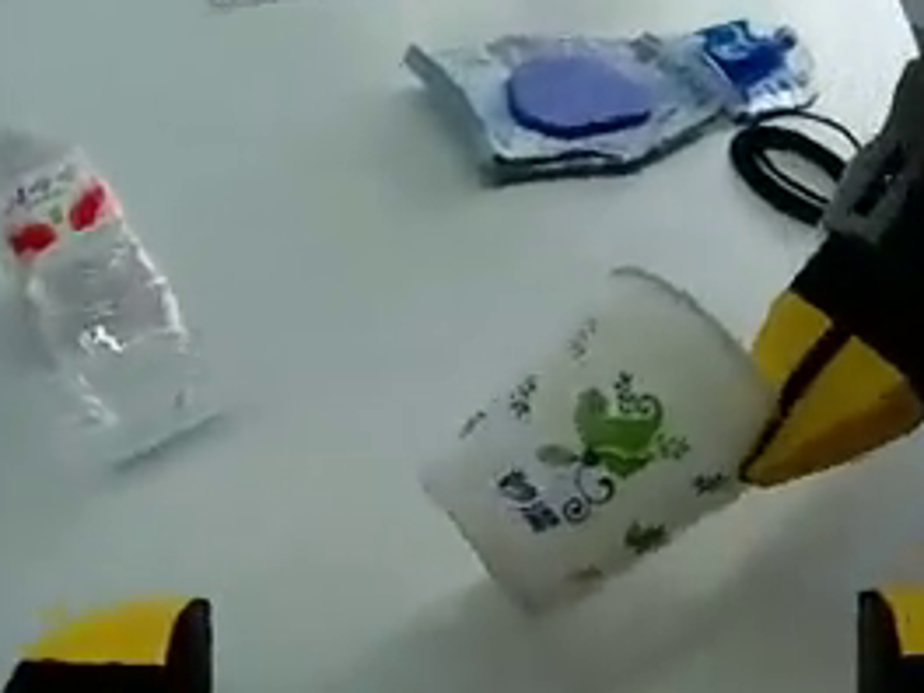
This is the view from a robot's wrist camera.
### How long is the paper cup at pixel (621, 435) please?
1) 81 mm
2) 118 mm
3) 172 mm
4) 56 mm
1

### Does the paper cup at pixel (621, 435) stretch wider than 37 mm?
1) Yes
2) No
1

